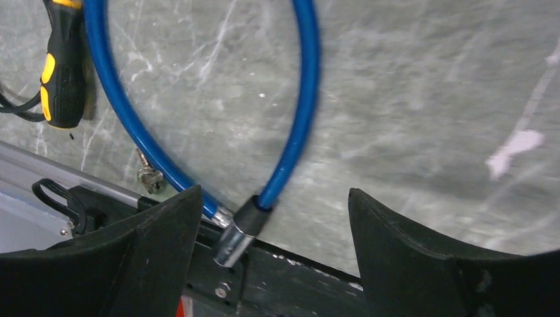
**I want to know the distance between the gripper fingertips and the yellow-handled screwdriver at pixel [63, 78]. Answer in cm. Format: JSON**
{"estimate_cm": 20.2}

